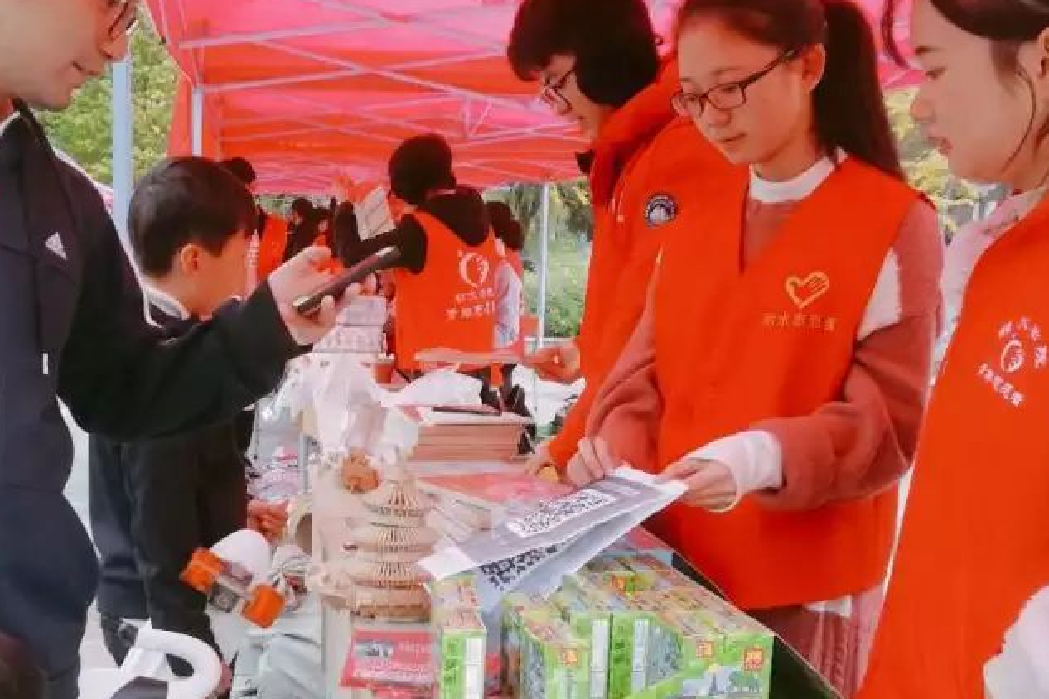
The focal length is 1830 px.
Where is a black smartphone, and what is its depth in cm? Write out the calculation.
Location: (348, 279)
Opposite edges: (295, 310), (400, 249)
Span in pixels = sqrt((400 - 295)**2 + (310 - 249)**2) = 121 px
Real span ~ 11.8 cm
Depth = focal length * real span / span in pixels = 1830 * 11.8 / 121 = 178.5 cm
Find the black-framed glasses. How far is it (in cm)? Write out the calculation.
Location: (726, 91)
Opposite edges: (675, 113), (796, 57)
Span in pixels = sqrt((796 - 675)**2 + (113 - 57)**2) = 133 px
Real span ~ 13.9 cm
Depth = focal length * real span / span in pixels = 1830 * 13.9 / 133 = 191.3 cm
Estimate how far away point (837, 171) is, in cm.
191.4
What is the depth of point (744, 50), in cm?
188.0
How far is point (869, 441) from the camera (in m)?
1.80
